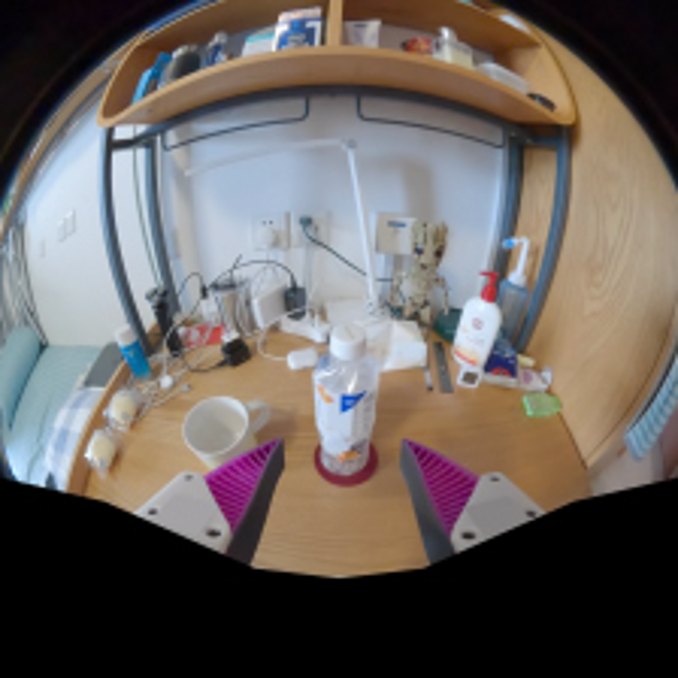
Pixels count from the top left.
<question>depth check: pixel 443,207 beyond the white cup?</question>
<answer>yes</answer>
